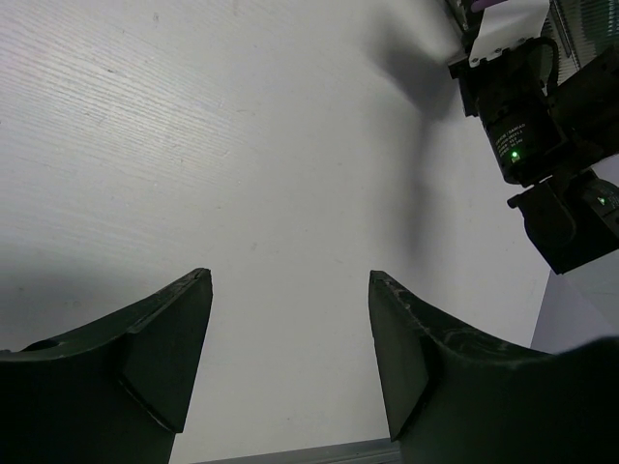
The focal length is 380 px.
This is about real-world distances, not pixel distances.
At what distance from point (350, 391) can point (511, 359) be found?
41.4 cm

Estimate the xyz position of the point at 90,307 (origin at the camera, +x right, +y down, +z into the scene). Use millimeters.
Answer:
(-151, 52, 269)

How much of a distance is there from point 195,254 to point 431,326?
0.25m

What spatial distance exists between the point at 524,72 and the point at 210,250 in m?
0.32

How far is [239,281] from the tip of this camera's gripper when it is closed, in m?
0.20

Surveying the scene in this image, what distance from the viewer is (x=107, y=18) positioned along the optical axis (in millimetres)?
249

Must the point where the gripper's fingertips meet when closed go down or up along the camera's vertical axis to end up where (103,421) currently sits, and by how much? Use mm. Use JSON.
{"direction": "down", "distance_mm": 18}

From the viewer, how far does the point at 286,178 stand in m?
0.35

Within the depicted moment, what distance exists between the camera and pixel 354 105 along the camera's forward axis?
1.253 feet

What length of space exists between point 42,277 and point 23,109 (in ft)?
0.35

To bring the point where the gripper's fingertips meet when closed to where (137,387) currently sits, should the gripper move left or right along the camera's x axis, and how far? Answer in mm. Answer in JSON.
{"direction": "left", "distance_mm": 32}

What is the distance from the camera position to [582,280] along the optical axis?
1.018 ft

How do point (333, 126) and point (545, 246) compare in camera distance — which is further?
point (333, 126)

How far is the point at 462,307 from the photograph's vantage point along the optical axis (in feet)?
1.83

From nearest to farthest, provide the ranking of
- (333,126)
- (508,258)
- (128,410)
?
1. (128,410)
2. (333,126)
3. (508,258)

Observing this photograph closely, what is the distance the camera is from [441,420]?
0.232 feet

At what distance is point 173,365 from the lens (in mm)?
107

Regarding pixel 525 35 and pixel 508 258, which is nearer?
pixel 525 35

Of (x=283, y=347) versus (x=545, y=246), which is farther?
(x=283, y=347)

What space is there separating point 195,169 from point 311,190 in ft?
0.38

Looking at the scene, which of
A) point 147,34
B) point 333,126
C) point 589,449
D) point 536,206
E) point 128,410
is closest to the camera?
point 589,449

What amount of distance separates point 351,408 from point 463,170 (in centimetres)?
33.7

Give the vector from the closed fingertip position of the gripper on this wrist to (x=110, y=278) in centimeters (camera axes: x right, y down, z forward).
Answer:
(-13.4, 1.5, 12.5)

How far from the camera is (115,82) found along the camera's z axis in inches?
10.14

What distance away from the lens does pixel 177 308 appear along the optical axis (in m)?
0.11

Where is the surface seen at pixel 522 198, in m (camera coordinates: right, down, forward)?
(0.190, -0.032, 0.324)

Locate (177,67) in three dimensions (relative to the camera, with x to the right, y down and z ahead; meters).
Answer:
(-0.092, -0.125, 0.279)
